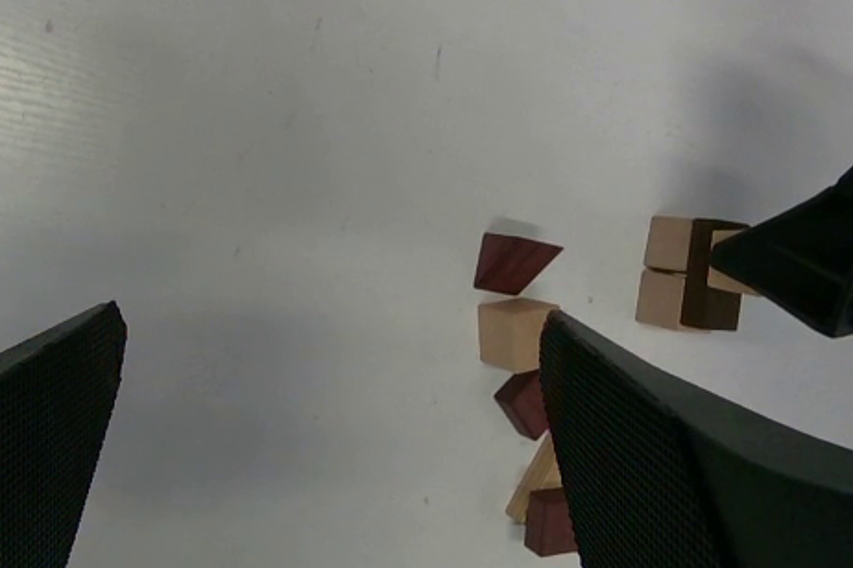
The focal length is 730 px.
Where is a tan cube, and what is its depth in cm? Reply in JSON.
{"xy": [508, 323], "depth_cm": 34.9}
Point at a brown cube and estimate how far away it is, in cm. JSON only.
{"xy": [549, 520], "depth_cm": 36.6}
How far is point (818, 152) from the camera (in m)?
0.48
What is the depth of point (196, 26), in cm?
29.8
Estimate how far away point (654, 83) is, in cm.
41.4
